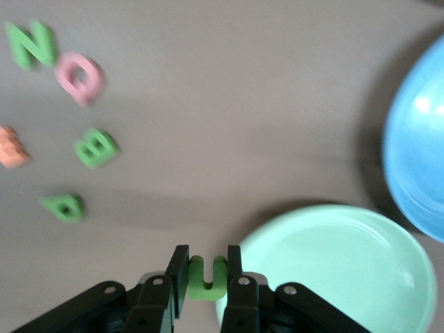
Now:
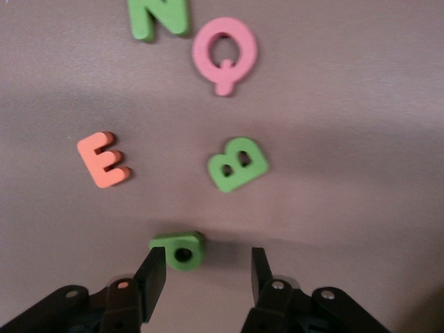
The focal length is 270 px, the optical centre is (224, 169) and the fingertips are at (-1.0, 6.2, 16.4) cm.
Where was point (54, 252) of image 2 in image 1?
out of view
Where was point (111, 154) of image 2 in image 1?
[12, 143]
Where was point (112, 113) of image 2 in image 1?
[9, 114]
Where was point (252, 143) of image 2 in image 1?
[102, 134]
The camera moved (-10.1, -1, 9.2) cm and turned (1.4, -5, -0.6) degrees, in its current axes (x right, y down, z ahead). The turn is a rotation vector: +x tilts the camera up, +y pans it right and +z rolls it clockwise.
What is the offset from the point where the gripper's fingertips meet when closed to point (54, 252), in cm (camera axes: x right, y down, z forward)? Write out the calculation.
Same point in image 1: out of view, so can't triangulate
Estimated depth ≈ 18.7 cm
Right of the camera = (x - centre x) * depth / focal length = (54 - 224) * 18.7 / 270 = -11.8 cm
Down from the camera = (y - centre y) * depth / focal length = (252 - 169) * 18.7 / 270 = 5.7 cm
From the fingertips = (right, down, depth) - fingertips = (-11.8, 5.7, 18.7) - (-1.0, 6.2, 16.4) = (-10.8, -0.5, 2.3) cm
Would the fingertips close on that exact spot? no
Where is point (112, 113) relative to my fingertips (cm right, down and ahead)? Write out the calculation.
Same point in image 1: (9, 114)
Lens distortion: small
Corrected for the turn = (9, 114) rotated by (-1.4, 5, 0.6) degrees = (46, 122)
Disparity in x = 46 - 112 = -66 px
Pixels from centre = 46 - 224 = -178 px
Depth = (focal length * move right - pixels from centre * move ahead) / disparity = (270 * (-10.1) - (-178) * 9.2) / (-66) = (-2727 - (-1637.6)) / (-66) = -1089.4 / (-66) = 16.5 cm
Right of the camera = (x - centre x) * depth / focal length = (112 - 224) * 16.5 / 270 = -6.8 cm
Down from the camera = (y - centre y) * depth / focal length = (113 - 169) * 16.5 / 270 = -3.4 cm
From the fingertips = (right, down, depth) - fingertips = (-6.8, -3.4, 16.5) - (-1.0, 6.2, 16.4) = (-5.8, -9.6, 0.1) cm
Would the fingertips close on that exact spot? no
